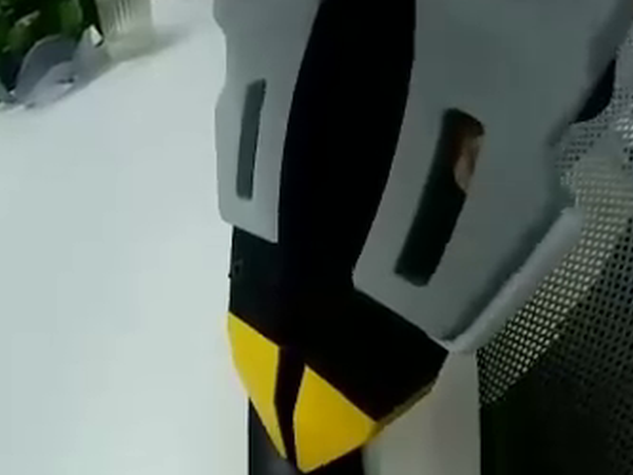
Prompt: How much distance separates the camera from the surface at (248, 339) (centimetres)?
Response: 10.7

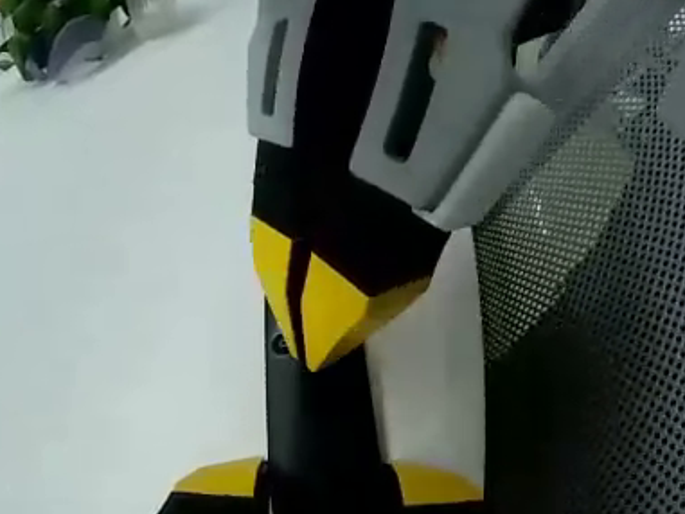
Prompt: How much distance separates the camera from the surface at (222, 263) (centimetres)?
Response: 17.0

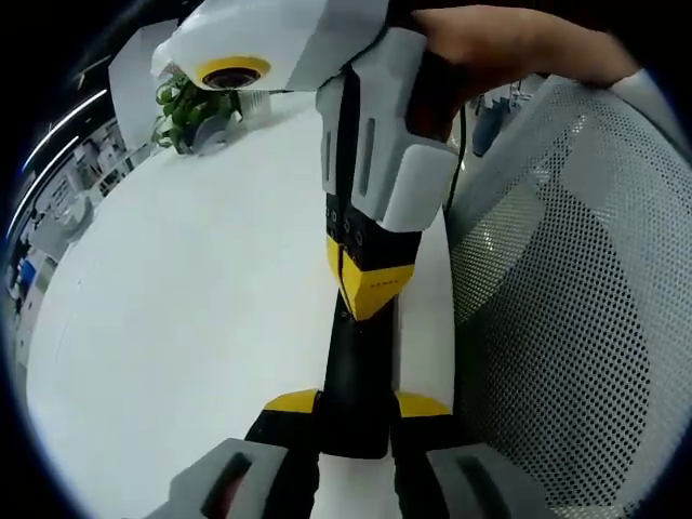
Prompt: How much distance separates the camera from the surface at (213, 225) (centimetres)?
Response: 20.5

